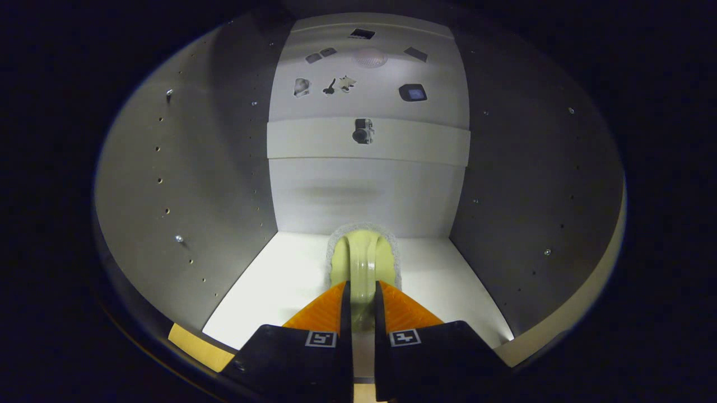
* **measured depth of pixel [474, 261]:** 0.241m
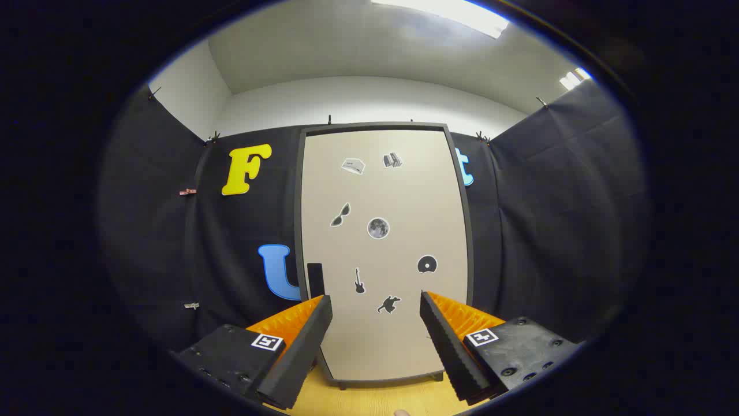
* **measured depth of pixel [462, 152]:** 0.987m
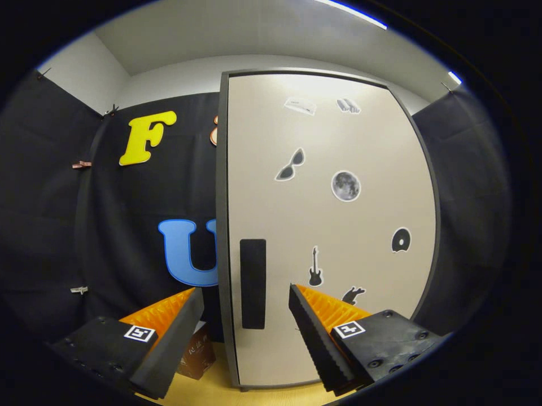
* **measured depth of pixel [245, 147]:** 0.230m
